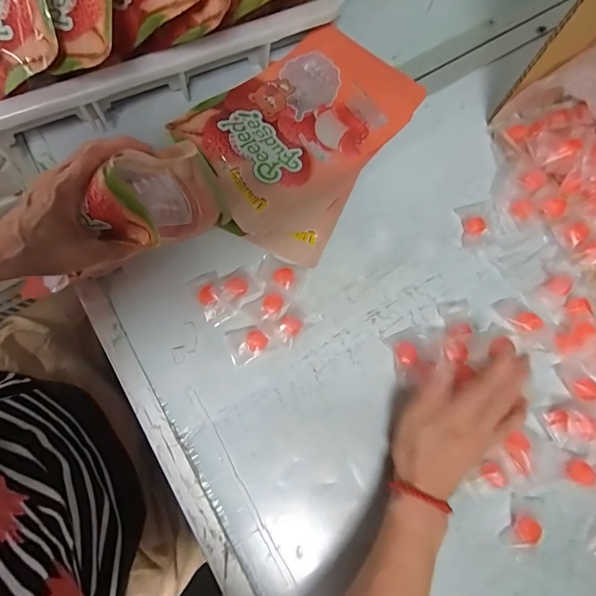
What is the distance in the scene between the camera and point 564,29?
33.2 cm

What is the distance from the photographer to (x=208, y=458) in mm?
372

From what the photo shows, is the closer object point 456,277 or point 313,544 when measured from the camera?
point 313,544

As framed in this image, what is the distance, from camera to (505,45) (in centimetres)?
48.3

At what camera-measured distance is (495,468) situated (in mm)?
375

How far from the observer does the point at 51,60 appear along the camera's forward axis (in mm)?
310

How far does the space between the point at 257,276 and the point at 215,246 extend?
0.058m

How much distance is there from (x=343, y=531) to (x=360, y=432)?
0.088 metres

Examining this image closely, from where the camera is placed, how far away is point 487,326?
1.346 ft

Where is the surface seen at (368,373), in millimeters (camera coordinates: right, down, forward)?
(69, 75, 395)

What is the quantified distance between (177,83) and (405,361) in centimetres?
40.6

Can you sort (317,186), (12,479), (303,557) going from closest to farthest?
(12,479), (303,557), (317,186)

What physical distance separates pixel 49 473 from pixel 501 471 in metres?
0.404

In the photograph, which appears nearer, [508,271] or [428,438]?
[428,438]

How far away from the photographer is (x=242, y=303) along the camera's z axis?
40.1 centimetres

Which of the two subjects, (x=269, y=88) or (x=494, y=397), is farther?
(x=269, y=88)

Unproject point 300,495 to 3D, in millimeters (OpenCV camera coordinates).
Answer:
(1, 185, 372)

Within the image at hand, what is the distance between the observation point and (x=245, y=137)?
16.43 inches

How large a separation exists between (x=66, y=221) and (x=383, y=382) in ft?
1.029

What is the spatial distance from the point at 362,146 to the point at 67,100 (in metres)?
0.306

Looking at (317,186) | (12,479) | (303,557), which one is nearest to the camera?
(12,479)

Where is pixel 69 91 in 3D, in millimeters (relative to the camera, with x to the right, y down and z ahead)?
(-221, -200, 356)

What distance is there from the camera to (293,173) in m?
0.417
